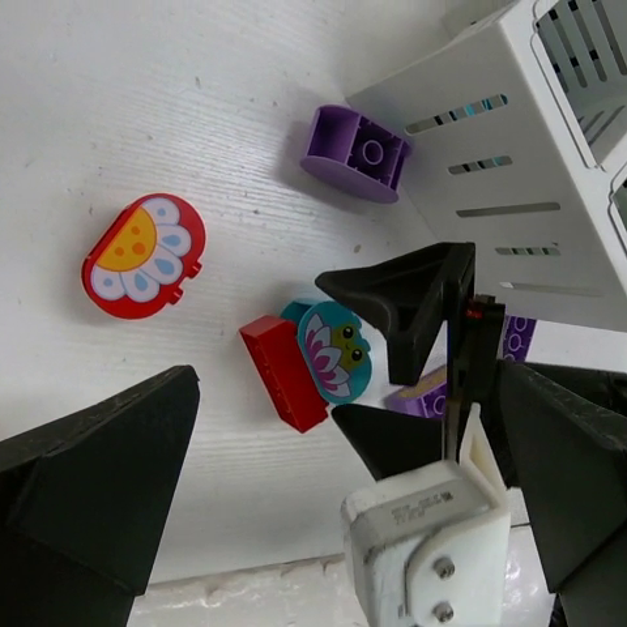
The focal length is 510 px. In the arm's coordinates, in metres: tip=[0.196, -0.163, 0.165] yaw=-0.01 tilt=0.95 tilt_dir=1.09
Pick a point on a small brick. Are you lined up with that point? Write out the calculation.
Small brick: pixel (358, 153)
Spot straight below the gripper: (203, 332)
Gap right in the image ≈ 0.075 m
Gap up in the image ≈ 0.098 m
Image right, in the arm's axes = (cos(yaw), sin(yaw)) = (cos(-0.01), sin(-0.01)) = (1.000, -0.010)
Image up, in the arm's axes = (-sin(yaw), cos(yaw)) = (0.010, 1.000)
Move = gap right × image right + gap up × image up = 0.075 × (1.000, -0.010) + 0.098 × (0.010, 1.000) = (0.076, 0.097) m
Target = tip + move = (0.196, -0.163) + (0.076, 0.097) = (0.272, -0.066) m
Distance to move = √(0.076² + 0.097²) = 0.123 m
Lined up (within 0.02 m)? 0.123 ≥ 0.02, so no
